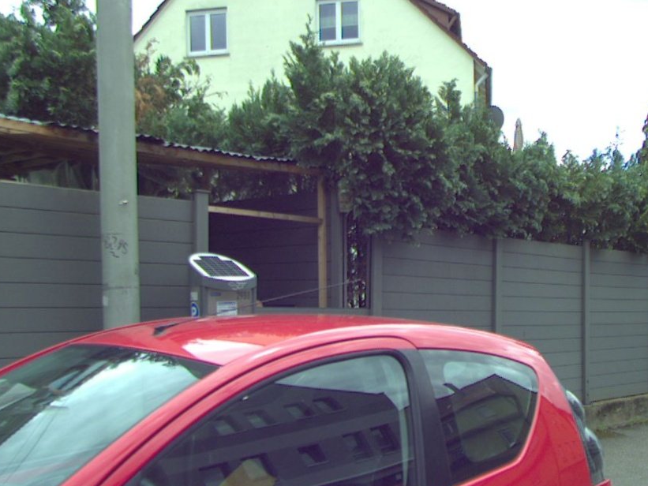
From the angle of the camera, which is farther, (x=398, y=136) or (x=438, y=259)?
(x=438, y=259)

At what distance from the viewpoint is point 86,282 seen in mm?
5091

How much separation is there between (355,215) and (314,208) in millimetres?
384

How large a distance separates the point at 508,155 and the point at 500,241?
2.79 ft

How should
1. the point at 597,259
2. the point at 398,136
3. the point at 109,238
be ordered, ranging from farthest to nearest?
the point at 597,259 > the point at 398,136 > the point at 109,238

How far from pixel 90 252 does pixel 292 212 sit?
2.18m

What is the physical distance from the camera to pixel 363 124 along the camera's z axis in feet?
20.4

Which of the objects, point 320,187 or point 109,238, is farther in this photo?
point 320,187

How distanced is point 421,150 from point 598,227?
3656mm

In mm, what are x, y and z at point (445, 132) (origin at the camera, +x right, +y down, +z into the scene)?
(1043, -911, 6829)

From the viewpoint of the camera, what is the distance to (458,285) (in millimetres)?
7615

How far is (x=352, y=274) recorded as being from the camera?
6.95 m

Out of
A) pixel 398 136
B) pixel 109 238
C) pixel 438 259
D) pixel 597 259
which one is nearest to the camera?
pixel 109 238

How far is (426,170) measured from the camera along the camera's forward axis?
6.80 meters

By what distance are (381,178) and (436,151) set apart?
23.4 inches

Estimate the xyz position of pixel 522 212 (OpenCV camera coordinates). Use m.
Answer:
(2.05, -0.30, 8.13)

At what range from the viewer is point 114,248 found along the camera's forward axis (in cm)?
491

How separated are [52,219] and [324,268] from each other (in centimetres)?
250

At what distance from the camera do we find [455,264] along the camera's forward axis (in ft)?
24.9

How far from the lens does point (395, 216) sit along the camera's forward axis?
6766mm

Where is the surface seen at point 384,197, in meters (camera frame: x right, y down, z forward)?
(0.51, -0.36, 6.61)

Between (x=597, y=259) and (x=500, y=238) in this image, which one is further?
(x=597, y=259)

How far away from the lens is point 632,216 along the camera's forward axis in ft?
34.1
